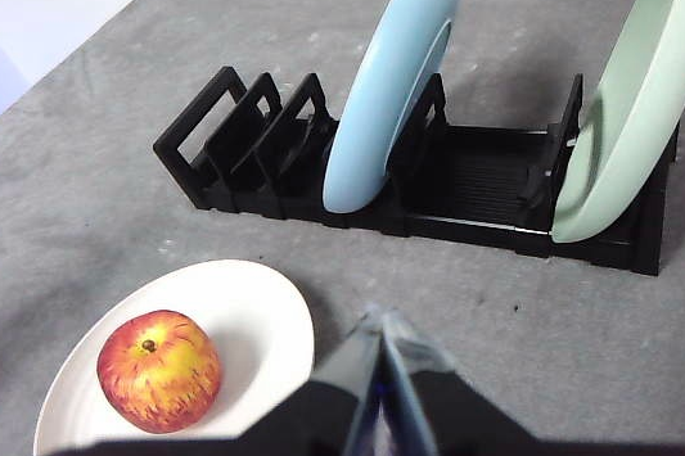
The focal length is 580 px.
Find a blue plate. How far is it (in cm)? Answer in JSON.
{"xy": [392, 75], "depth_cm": 33.0}
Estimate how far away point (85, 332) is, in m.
0.480
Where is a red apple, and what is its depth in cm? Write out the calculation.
Location: (160, 369)
Endpoints: (117, 328), (203, 414)
Apparent size = sqrt((203 - 117)^2 + (414 - 328)^2) = 122 px
Physical size: about 7.9 cm
Distance from the camera = focal length * physical size / apparent size = 580 * 7.9 / 122 = 37.6 cm
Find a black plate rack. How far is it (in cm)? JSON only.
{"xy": [476, 185], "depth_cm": 46.5}
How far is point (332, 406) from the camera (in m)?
0.088
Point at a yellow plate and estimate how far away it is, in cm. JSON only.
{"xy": [256, 321], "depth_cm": 42.6}
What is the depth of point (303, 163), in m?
0.527
